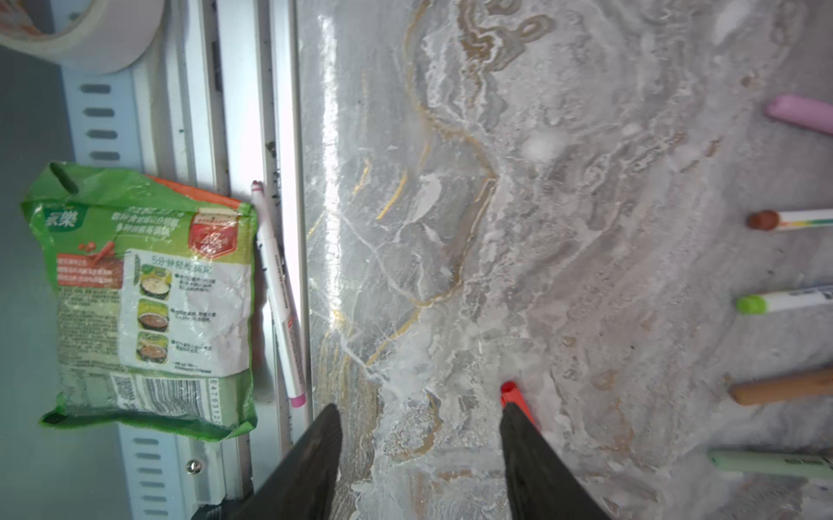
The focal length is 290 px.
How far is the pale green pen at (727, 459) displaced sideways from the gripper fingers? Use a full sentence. The lateral offset of the pale green pen at (727, 459) from the gripper fingertips is 7.7 inches to the right.
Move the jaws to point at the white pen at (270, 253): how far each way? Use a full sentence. The in-plane displacement between the gripper axis and the white pen at (270, 253) amounts to 3.4 inches to the left and 0.5 inches up.
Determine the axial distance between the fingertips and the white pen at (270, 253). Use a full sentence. Depth-wise, along the approach, the white pen at (270, 253) lies in front of the fingers by 3.5 inches.
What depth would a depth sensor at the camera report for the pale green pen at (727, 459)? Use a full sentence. The pale green pen at (727, 459) lies at roughly 7.2 inches from the camera.
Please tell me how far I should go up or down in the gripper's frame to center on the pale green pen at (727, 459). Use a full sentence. The vertical component of the pale green pen at (727, 459)'s offset from the gripper axis, in the wrist image, is 4.0 inches down.
